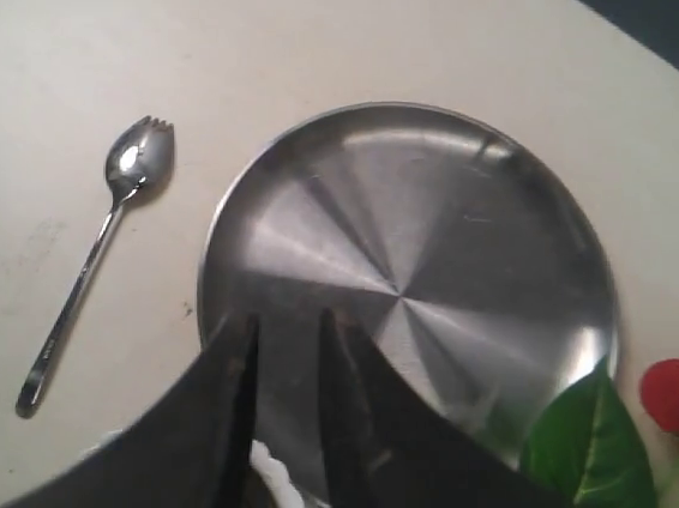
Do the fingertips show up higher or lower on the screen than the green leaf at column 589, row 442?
The fingertips are higher in the picture.
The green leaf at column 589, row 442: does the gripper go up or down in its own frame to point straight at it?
It's down.
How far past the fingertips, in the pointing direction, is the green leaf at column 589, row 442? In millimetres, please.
Roughly 139 mm ahead of the tips.
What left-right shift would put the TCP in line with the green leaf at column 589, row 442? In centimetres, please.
For the green leaf at column 589, row 442: 15 cm right.
